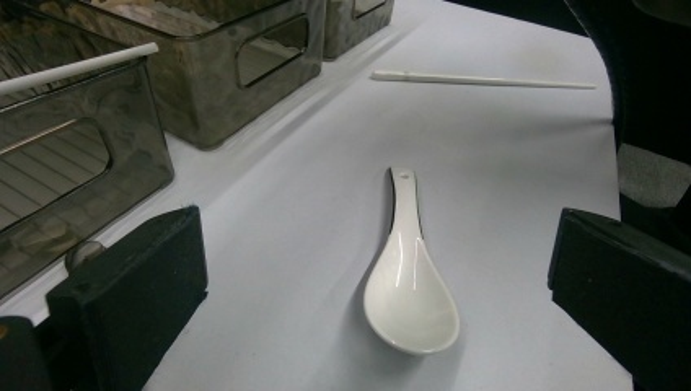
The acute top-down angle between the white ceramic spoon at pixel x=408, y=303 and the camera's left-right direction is 83°.
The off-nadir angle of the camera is 44°.
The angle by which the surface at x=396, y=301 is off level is 15°.
